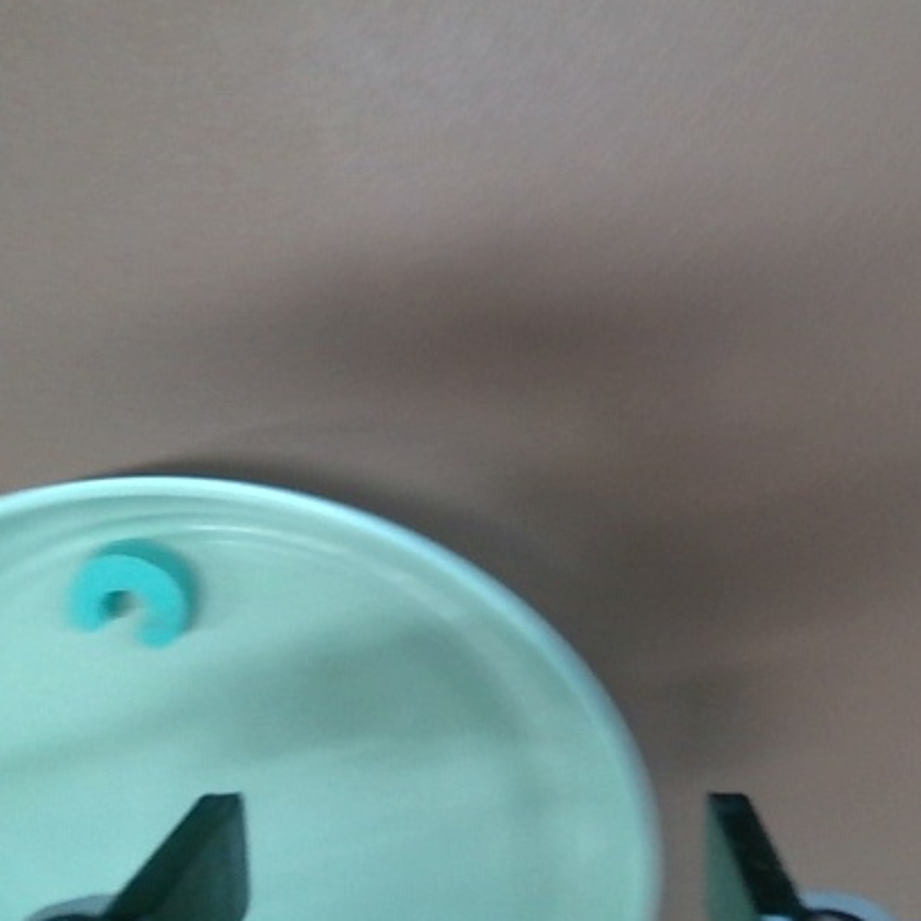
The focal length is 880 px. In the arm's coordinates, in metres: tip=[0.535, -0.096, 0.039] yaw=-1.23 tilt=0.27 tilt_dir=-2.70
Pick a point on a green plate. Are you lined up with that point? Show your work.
Green plate: at (431, 763)
Where the gripper would land: (481, 699)
Error right in the picture ≈ -0.013 m
Error up in the picture ≈ -0.019 m
Picture right, in the arm's axes = (cos(yaw), sin(yaw)) = (cos(-1.23), sin(-1.23)) = (0.334, -0.942)
Picture up, in the arm's axes = (-sin(yaw), cos(yaw)) = (0.942, 0.334)
Move = error right · picture right + error up · picture up = -0.013 · (0.334, -0.942) + (-0.019) · (0.942, 0.334) = (-0.022, 0.006) m
Goal = tip + move = (0.535, -0.096) + (-0.022, 0.006) = (0.513, -0.090) m
Distance to move = √((-0.022)² + 0.006²) = 0.023 m
Lined up (within 0.02 m)? 0.023 ≥ 0.02, so no
